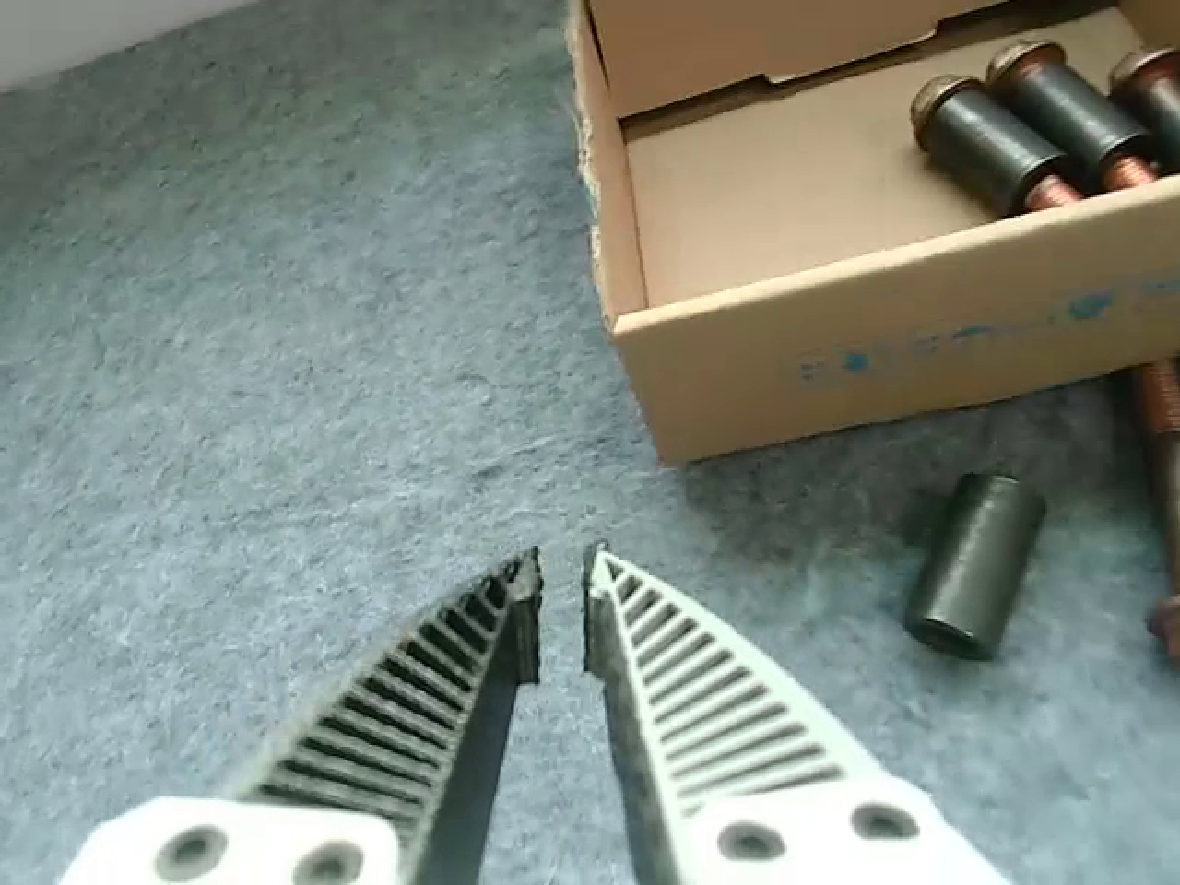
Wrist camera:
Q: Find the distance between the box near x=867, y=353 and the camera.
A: 169 mm
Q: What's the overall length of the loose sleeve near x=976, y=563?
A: 38 mm
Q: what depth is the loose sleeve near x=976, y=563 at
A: 162 mm
